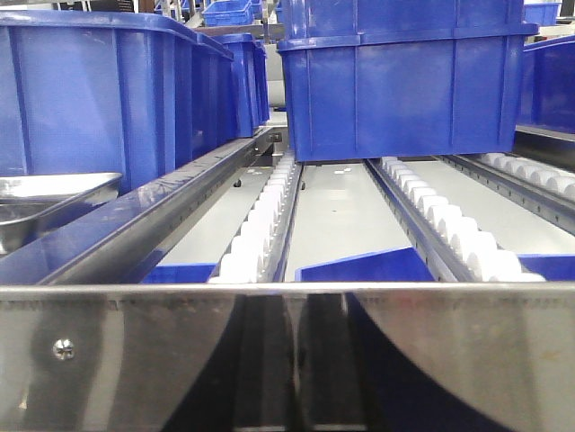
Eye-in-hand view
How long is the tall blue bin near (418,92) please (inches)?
13.1
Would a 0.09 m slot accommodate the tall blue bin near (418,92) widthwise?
no
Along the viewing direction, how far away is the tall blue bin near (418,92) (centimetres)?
63.5
